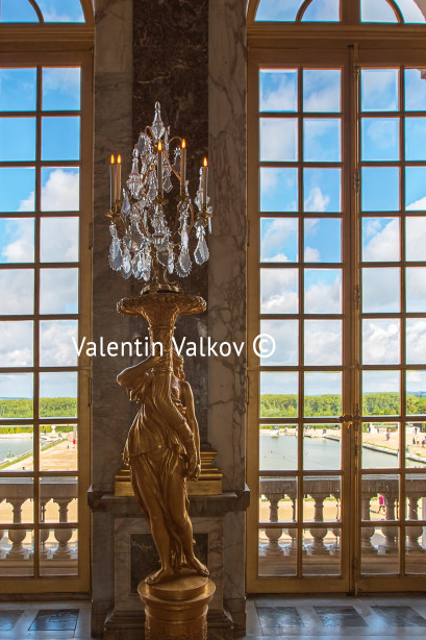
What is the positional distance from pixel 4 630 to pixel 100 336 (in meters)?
1.94

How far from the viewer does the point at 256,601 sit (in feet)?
14.9

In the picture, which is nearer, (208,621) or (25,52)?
(208,621)

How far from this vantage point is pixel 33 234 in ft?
15.6

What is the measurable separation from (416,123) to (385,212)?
28.7 inches

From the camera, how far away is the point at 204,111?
13.5 feet

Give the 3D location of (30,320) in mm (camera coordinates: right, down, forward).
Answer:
(-1337, 6, 4722)

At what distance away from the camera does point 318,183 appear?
496 centimetres

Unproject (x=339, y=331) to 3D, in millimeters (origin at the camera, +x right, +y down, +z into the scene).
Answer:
(928, 94, 4920)

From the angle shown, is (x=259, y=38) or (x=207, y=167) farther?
(x=259, y=38)

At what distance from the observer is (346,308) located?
4931 mm

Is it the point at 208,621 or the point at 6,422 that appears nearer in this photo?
the point at 208,621

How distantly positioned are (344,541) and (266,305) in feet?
5.97

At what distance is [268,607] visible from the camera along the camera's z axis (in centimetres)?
445

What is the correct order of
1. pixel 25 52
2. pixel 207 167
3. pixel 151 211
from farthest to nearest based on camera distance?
pixel 25 52
pixel 207 167
pixel 151 211

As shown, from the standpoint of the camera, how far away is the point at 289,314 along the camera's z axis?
4872 millimetres

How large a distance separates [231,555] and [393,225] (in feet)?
8.79

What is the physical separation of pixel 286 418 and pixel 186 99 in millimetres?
2305

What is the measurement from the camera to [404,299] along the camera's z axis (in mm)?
4972

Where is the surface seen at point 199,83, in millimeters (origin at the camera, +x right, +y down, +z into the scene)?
(-90, -1458, 4128)

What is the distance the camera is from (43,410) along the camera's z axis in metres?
4.69

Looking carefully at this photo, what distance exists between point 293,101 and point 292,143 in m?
0.31

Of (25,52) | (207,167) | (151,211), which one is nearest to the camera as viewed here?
(151,211)
